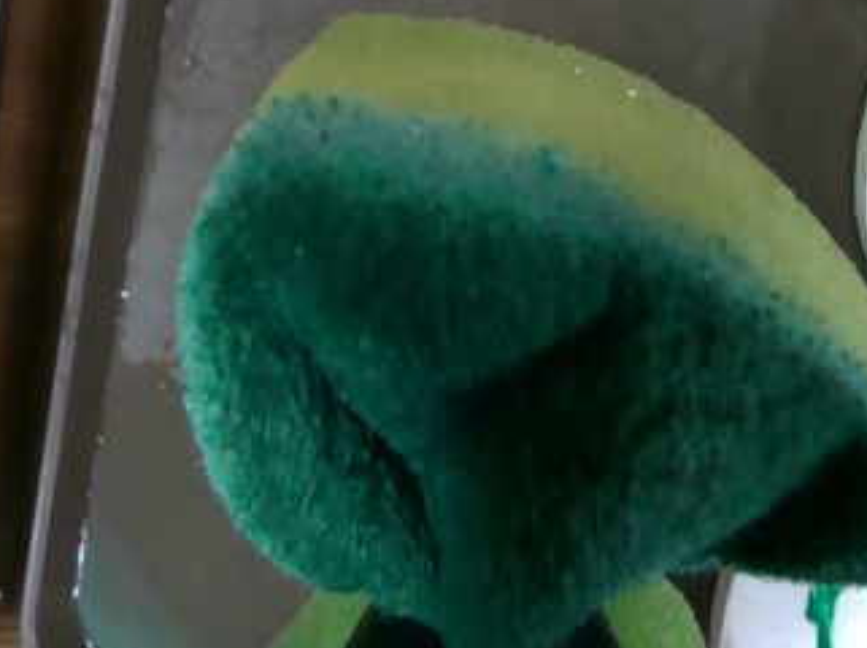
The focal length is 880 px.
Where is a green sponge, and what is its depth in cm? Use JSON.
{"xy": [557, 382], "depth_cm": 7.1}
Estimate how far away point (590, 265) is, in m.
0.066
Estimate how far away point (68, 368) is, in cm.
25.4
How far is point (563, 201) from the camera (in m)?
0.064
